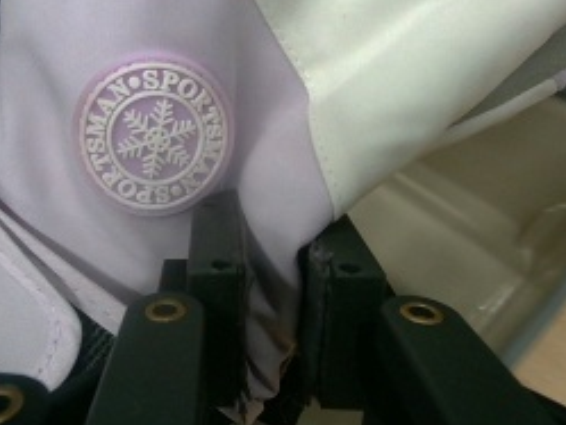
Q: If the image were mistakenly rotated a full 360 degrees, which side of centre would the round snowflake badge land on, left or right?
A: Left
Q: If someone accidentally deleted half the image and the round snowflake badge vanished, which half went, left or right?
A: Left
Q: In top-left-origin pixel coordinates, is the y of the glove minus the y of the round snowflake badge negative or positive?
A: Negative
